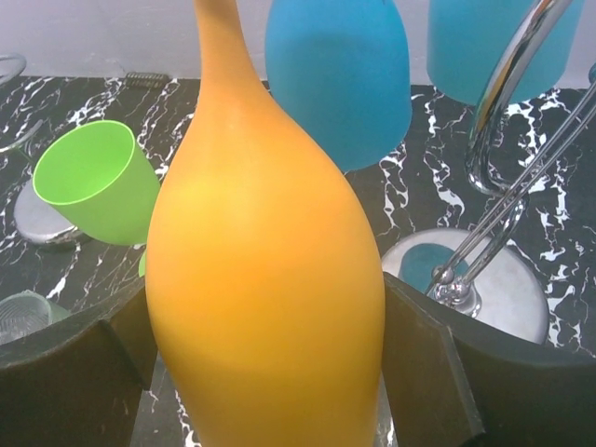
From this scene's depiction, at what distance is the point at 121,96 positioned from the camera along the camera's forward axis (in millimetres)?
614

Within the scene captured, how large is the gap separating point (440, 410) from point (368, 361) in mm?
24

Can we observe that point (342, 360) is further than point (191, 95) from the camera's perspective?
No

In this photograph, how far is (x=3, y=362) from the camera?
0.06 metres

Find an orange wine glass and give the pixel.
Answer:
(264, 234)

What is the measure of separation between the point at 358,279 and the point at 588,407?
5.3 cm

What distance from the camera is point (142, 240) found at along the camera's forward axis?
0.35m

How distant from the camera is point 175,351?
10.2 centimetres

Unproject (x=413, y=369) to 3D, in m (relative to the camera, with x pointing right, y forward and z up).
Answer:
(0.029, 0.105, -0.038)

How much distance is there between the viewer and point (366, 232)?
106 millimetres

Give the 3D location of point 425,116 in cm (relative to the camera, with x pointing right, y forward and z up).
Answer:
(15.1, 49.3, 12.7)

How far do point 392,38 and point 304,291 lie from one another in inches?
6.20

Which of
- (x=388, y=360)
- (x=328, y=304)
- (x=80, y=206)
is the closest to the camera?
(x=328, y=304)

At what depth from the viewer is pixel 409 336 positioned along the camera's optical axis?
0.11 metres

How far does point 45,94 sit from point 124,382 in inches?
28.29

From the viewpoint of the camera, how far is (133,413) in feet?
0.36

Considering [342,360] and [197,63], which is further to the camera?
[197,63]

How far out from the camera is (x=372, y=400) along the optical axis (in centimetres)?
12.1
